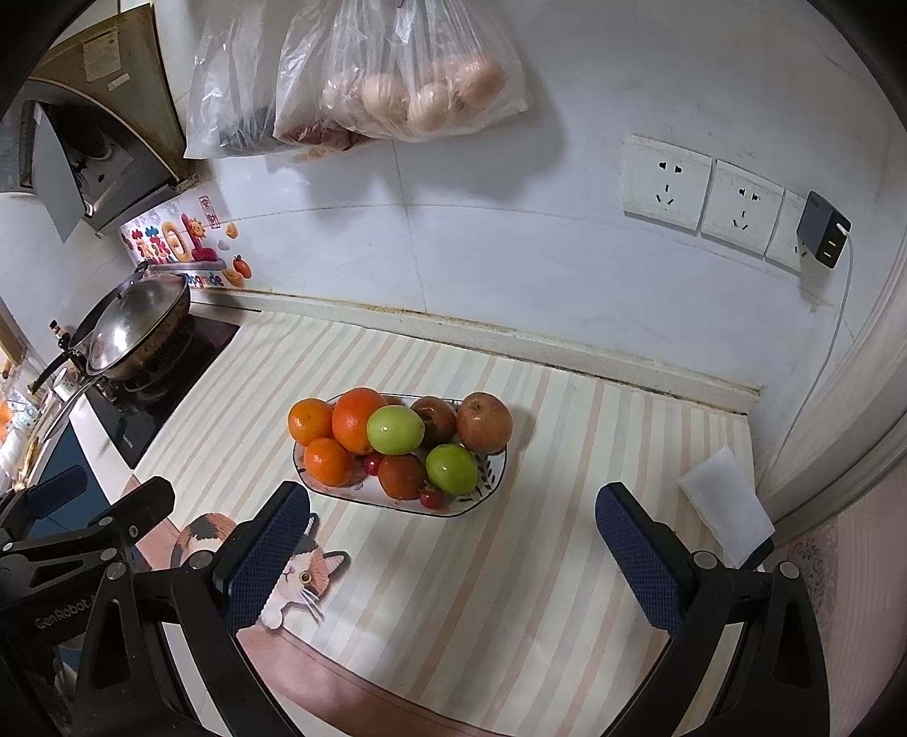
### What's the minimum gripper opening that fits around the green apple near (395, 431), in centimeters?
6.1

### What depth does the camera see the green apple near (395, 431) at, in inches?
14.1

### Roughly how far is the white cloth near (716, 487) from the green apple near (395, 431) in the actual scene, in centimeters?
40.4

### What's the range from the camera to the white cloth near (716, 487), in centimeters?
34.0

